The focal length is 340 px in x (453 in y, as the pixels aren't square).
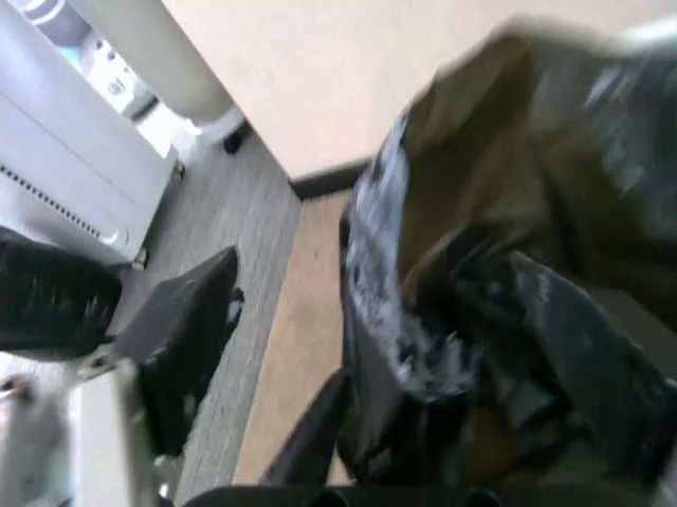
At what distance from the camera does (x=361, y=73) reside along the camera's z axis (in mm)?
546

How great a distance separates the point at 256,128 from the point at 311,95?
151 millimetres

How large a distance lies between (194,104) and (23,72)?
392mm

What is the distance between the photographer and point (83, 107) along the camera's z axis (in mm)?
945

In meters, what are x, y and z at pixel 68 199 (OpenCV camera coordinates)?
(-0.721, -0.119, 0.915)

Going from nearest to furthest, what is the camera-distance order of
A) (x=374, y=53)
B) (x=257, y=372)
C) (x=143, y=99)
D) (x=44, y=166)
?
1. (x=374, y=53)
2. (x=257, y=372)
3. (x=44, y=166)
4. (x=143, y=99)

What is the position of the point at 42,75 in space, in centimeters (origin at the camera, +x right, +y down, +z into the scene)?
(-75.2, -35.3, 87.1)

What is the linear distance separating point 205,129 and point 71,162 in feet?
1.180

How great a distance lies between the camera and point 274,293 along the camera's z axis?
0.745 metres

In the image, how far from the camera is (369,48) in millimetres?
510

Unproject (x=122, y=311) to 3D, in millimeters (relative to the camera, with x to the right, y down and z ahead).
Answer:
(-673, 126, 1075)

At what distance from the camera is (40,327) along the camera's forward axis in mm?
935

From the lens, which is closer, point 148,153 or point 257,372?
point 257,372

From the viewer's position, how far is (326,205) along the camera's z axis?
769 millimetres

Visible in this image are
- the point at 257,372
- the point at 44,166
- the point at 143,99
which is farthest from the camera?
the point at 143,99

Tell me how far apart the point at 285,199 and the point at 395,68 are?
16.46 inches

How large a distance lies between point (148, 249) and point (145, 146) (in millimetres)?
255

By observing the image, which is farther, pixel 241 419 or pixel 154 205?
pixel 154 205

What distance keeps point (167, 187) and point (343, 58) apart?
0.978 meters

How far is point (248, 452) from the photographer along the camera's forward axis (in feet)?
1.994

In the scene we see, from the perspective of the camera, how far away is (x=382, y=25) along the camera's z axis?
18.94 inches

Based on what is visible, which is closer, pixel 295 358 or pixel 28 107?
pixel 295 358

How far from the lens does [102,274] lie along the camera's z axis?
107.5 cm
